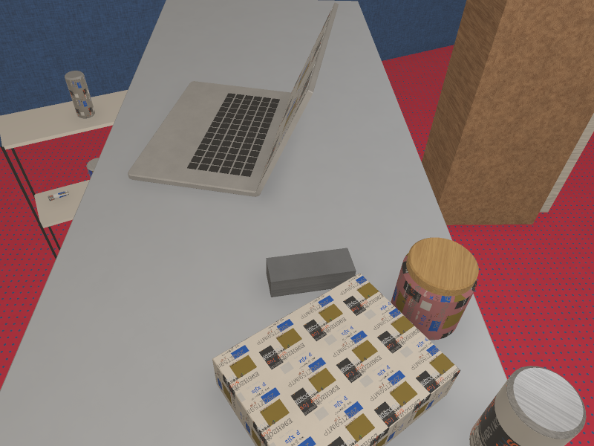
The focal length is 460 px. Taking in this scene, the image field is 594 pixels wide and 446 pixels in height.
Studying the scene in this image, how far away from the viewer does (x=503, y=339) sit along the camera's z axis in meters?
1.671

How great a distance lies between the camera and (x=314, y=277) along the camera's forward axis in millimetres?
613

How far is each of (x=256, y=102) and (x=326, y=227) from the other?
37.3 cm

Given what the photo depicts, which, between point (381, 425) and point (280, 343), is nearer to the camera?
point (381, 425)

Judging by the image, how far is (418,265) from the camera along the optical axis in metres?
0.536

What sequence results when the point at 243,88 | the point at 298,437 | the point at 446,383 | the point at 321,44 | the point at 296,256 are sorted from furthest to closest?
the point at 243,88
the point at 321,44
the point at 296,256
the point at 446,383
the point at 298,437

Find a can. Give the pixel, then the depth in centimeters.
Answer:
(531, 412), 39.8 centimeters

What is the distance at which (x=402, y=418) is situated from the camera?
46.2 cm

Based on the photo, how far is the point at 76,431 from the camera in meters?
0.491

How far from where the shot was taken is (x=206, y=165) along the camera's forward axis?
803 millimetres

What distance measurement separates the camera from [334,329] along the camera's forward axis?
0.524m

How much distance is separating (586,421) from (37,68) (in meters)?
2.664

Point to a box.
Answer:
[334,372]

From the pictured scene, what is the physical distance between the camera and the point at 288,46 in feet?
3.901

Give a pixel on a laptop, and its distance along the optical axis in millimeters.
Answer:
(229, 132), 877 millimeters

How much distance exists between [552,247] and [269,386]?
190.6 cm

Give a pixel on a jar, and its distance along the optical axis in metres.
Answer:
(436, 285), 0.517 metres

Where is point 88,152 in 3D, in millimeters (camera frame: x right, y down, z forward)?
(-1061, -357, 2368)

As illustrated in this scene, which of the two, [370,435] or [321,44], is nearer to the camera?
[370,435]

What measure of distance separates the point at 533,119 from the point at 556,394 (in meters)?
1.544

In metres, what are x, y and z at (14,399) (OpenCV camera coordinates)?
(-0.311, 0.194, 0.512)
